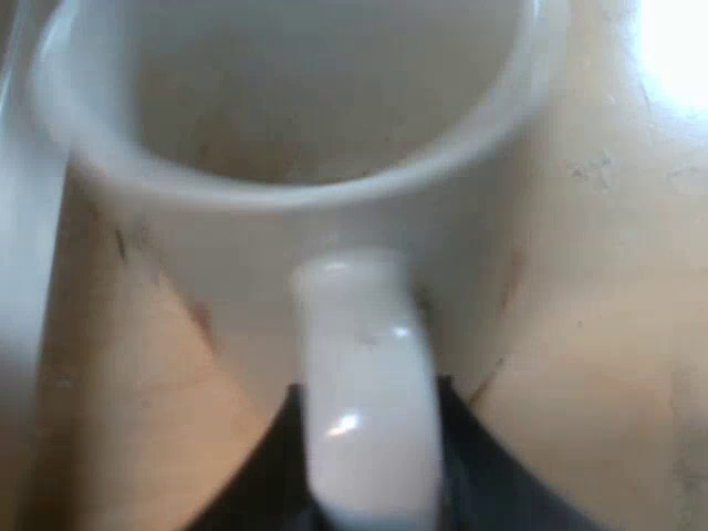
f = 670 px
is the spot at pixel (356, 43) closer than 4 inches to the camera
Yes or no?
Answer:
No.
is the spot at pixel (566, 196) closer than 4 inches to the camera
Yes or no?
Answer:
No.
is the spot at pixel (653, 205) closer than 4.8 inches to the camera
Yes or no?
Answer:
No.
